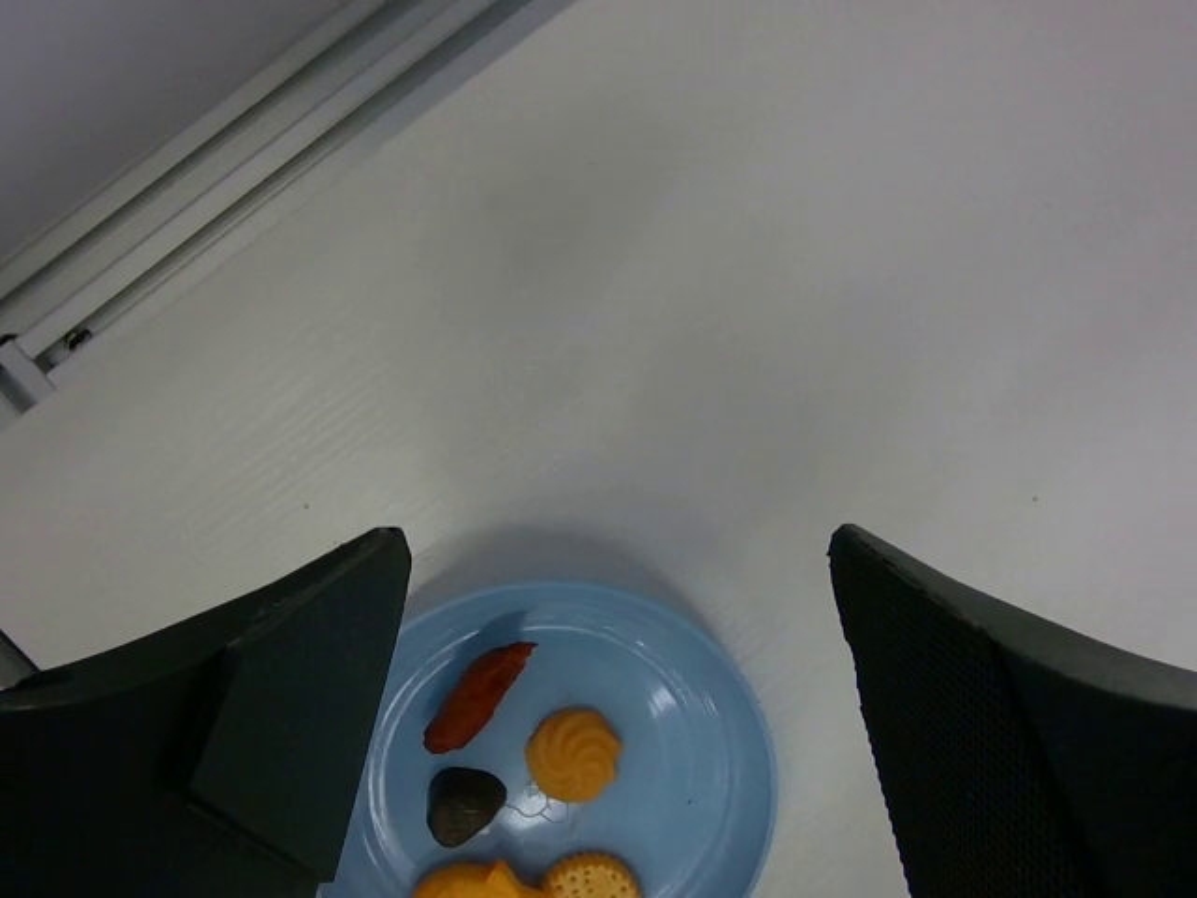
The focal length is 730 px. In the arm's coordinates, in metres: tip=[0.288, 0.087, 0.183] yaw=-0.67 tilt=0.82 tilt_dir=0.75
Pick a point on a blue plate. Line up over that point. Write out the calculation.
Blue plate: at (687, 809)
Going straight down, the gripper lands at: (558, 471)
Offset right in the picture ≈ 0.057 m
Offset up in the picture ≈ -0.155 m
Picture right, in the arm's axes = (cos(yaw), sin(yaw)) = (cos(-0.67), sin(-0.67)) = (0.784, -0.621)
Picture up, in the arm's axes = (-sin(yaw), cos(yaw)) = (0.621, 0.784)
Move = offset right × picture right + offset up × picture up = 0.057 × (0.784, -0.621) + (-0.155) × (0.621, 0.784) = (-0.052, -0.157) m
New position = tip + move = (0.288, 0.087) + (-0.052, -0.157) = (0.236, -0.070) m
Length of the move = √((-0.052)² + (-0.157)²) = 0.165 m
Already lined up (within 0.02 m)? 0.165 ≥ 0.02, so no
